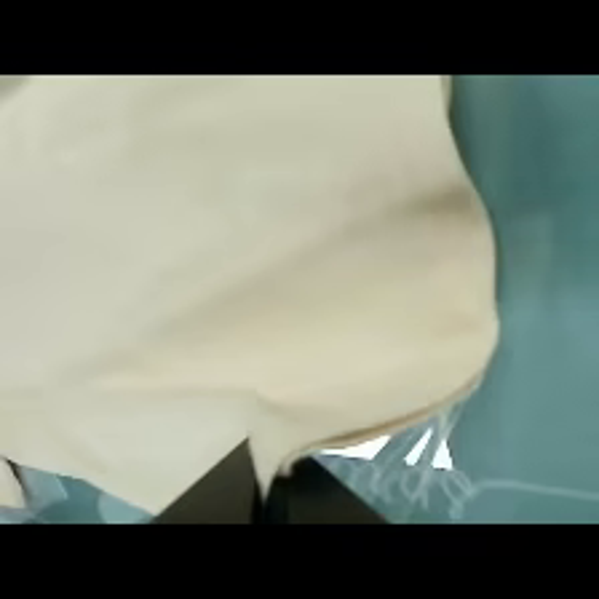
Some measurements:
**Question:** From this vantage point, how far off is the surface at (426,148) in millimetres?
**Answer:** 168 millimetres

**Question:** Tell me how far into the scene the surface at (557,266) sits, measured from the camera. I need it in millimetres.
**Answer:** 164 millimetres

**Question:** Which is the closer of the two, the surface at (517,485) or the surface at (290,493)?
**Answer:** the surface at (290,493)

**Question:** The surface at (554,250) — depth in millimetres?
**Answer:** 163 millimetres

**Question:** I want to know how far the surface at (586,252) is from the camera. I need it in millimetres.
**Answer:** 158 millimetres

**Question:** Between the surface at (290,493) and the surface at (586,252), what's the distance in millimetres?
**Answer:** 97 millimetres

